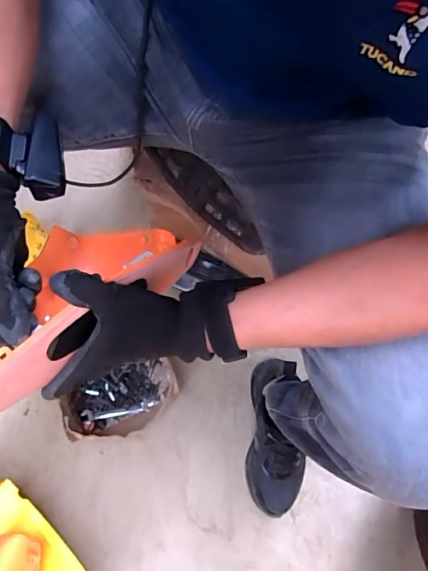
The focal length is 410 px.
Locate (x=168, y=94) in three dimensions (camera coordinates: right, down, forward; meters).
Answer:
(-0.049, -0.196, 0.431)

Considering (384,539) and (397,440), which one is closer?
(397,440)

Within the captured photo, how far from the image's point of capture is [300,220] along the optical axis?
1.358ft

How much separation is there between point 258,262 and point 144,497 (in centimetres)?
47.2

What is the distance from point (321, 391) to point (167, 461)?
1.617ft

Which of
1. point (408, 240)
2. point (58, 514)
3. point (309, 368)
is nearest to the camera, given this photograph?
point (408, 240)

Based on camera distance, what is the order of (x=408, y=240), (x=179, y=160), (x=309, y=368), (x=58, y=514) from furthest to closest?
(x=58, y=514), (x=179, y=160), (x=309, y=368), (x=408, y=240)

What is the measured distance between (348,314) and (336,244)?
0.10m

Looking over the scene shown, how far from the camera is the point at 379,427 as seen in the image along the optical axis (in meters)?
0.32

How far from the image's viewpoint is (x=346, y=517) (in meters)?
0.77

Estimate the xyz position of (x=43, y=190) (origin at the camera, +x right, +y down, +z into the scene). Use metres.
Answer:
(-0.147, -0.081, 0.343)

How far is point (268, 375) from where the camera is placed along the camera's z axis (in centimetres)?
75.1

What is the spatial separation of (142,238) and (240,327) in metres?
0.22

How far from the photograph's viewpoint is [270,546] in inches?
29.14

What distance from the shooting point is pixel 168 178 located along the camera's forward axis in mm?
680

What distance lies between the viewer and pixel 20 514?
642mm

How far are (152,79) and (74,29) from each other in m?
0.09

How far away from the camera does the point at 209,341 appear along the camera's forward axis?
0.33 meters

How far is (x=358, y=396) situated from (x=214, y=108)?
0.944 ft

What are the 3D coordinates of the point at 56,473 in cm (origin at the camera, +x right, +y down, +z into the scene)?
(-29.5, 35.0, 72.9)

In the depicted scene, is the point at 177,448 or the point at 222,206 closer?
the point at 222,206

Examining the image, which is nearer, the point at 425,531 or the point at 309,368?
the point at 309,368

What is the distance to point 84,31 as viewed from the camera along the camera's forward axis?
1.332 ft
